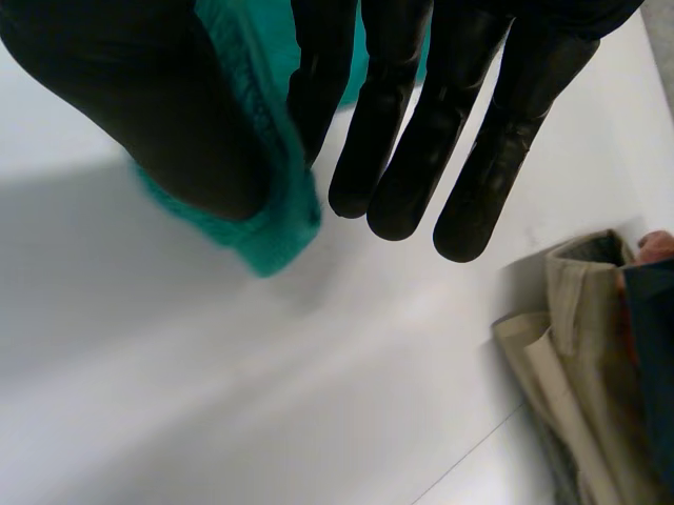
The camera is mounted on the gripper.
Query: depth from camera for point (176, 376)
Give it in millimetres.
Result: 189
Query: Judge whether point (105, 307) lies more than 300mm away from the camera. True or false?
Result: False.
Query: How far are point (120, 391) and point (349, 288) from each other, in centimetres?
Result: 13
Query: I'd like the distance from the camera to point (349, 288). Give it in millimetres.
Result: 245
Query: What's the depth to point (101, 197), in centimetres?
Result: 18
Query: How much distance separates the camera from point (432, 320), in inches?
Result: 11
